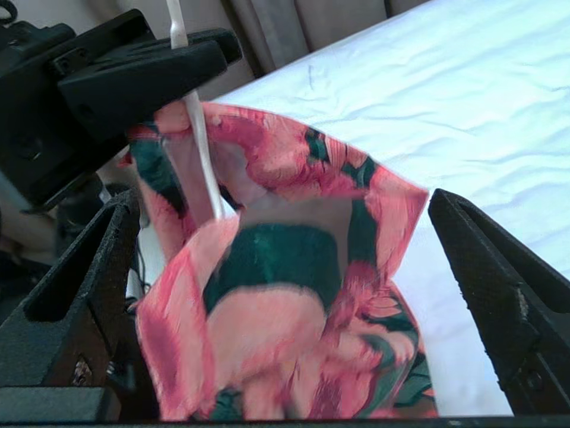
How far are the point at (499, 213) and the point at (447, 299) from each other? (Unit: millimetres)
123 mm
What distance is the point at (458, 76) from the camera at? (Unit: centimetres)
60.3 cm
